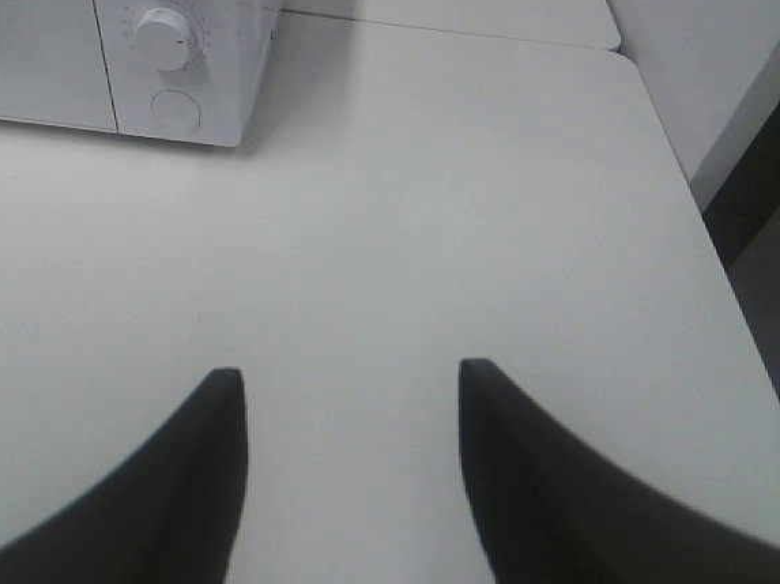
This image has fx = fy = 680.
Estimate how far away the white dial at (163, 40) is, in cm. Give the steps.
True size ≈ 3.8 cm
Opposite edges: (148, 61), (182, 15)
Size in the image = √((182 - 148)² + (61 - 15)²) = 57 px
Depth = focal length × true size / size in the image = 680 × 3.8 / 57 = 45.3 cm
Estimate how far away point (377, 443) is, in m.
0.379
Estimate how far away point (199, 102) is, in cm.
48.7
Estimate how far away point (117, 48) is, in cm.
45.7
